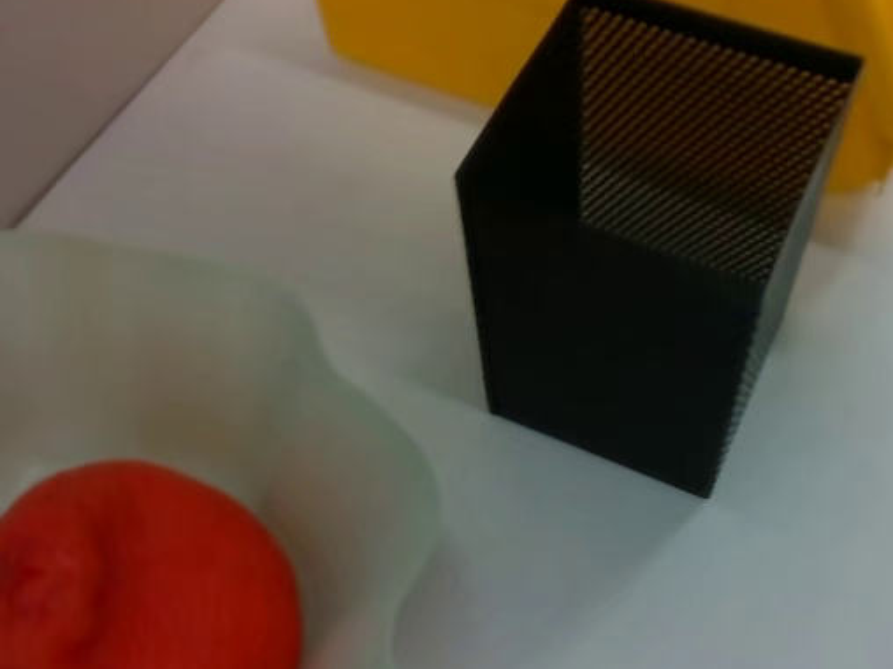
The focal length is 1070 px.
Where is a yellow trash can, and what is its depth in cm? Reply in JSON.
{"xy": [443, 2], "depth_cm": 34.8}
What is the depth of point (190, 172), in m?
0.376
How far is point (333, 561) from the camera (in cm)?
27.4
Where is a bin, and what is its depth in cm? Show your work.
Pixel: (642, 181)
Endpoints: (556, 436), (697, 13)
Size in the image = sqrt((697 - 556)^2 + (436 - 13)^2) = 446 px
Physical size: about 12.5 cm
Depth = focal length * physical size / size in the image = 1070 * 12.5 / 446 = 30.0 cm
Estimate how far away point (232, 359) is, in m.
0.289
